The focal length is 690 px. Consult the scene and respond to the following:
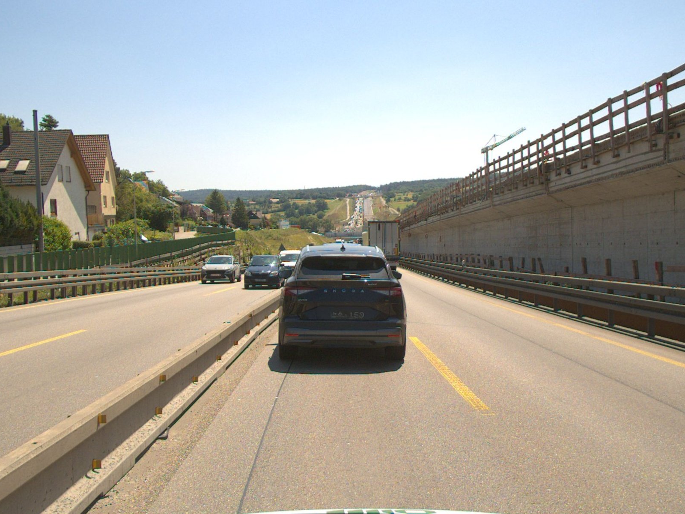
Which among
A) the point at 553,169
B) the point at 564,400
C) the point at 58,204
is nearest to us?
the point at 564,400

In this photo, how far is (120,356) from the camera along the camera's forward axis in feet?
34.0

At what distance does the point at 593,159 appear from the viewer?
2274 centimetres

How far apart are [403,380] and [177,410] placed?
314 centimetres

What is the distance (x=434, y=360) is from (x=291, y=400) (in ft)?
10.6

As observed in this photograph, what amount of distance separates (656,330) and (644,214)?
943 cm

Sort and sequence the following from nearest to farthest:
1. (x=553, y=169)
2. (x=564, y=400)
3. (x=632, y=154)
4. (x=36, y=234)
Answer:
1. (x=564, y=400)
2. (x=632, y=154)
3. (x=553, y=169)
4. (x=36, y=234)

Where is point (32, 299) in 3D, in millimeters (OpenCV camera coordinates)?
(-9940, 1300, 22214)

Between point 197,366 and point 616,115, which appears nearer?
point 197,366

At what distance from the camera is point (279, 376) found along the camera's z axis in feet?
28.5

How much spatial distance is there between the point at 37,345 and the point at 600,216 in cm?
2018

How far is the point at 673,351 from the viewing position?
11070 millimetres

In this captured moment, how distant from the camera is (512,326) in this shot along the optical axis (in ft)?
48.2

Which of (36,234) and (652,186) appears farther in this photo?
(36,234)

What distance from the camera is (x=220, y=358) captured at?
8580mm

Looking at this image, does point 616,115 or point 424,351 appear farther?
point 616,115

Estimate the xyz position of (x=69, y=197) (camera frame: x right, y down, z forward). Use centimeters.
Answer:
(-2357, -485, 5961)

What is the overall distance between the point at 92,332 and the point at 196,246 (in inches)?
1528

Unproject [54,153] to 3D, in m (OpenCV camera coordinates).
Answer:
(-23.28, -7.99, 55.93)

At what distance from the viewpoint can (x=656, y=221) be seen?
69.1 feet

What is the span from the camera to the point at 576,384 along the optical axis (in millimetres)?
8102

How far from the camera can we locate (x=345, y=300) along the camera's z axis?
8860mm

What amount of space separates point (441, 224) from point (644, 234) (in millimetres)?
38632
